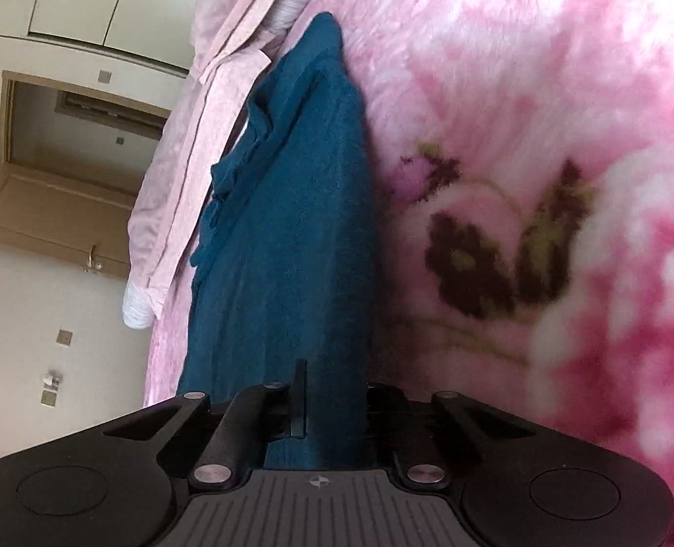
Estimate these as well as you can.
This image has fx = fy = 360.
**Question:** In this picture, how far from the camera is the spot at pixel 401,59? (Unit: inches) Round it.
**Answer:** The spot at pixel 401,59 appears at a camera distance of 9 inches.

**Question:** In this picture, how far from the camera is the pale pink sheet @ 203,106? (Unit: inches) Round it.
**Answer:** The pale pink sheet @ 203,106 appears at a camera distance of 25 inches.

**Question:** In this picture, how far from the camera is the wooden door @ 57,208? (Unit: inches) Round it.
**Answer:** The wooden door @ 57,208 appears at a camera distance of 66 inches.

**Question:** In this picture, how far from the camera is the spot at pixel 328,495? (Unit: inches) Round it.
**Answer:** The spot at pixel 328,495 appears at a camera distance of 2 inches.

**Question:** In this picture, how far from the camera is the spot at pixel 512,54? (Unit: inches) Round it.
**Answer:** The spot at pixel 512,54 appears at a camera distance of 6 inches.

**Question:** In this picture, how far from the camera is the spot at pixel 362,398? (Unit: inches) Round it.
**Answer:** The spot at pixel 362,398 appears at a camera distance of 4 inches.

